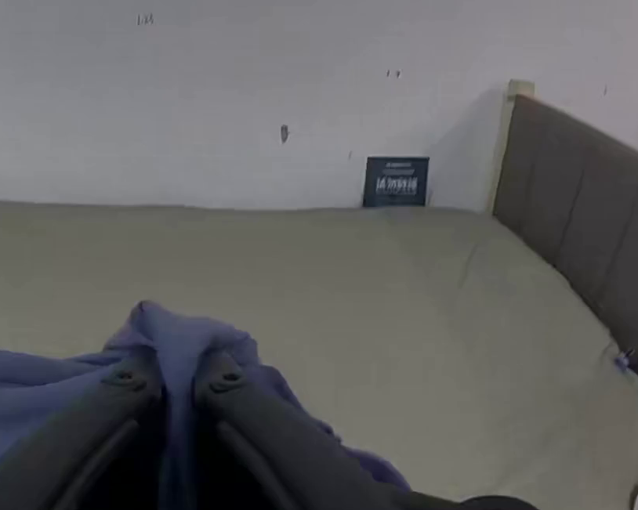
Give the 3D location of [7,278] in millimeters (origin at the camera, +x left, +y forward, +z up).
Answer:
(584, 713, -71)

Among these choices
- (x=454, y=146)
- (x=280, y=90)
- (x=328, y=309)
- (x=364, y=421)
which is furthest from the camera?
(x=454, y=146)

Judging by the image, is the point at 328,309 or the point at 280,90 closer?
the point at 328,309

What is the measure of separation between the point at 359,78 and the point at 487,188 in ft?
1.582

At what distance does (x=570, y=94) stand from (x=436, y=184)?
49.8cm

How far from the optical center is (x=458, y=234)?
1.052m

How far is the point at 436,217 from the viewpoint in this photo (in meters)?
1.131

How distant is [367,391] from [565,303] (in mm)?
428

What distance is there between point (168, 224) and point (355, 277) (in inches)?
17.55

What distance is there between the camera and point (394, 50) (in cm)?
101.0

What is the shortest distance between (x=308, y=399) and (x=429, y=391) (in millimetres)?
175

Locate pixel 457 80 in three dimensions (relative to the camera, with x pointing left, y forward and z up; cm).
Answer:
(-37.7, 107.7, 42.2)

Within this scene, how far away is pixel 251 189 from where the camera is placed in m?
1.133

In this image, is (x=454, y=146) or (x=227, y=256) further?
(x=454, y=146)

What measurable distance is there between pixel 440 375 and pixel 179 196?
77.8 cm

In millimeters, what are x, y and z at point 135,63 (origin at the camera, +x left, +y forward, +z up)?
(421, 913, 447)

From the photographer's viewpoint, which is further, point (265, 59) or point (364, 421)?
point (265, 59)

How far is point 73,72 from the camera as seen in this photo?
2.922ft

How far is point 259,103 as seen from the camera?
1.020 meters

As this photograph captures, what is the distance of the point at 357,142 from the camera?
3.667 feet

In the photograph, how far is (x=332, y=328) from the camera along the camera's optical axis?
0.750 m

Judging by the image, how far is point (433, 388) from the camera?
64.5 cm

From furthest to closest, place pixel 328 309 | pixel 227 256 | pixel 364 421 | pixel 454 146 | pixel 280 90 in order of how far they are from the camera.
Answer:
pixel 454 146 → pixel 280 90 → pixel 227 256 → pixel 328 309 → pixel 364 421
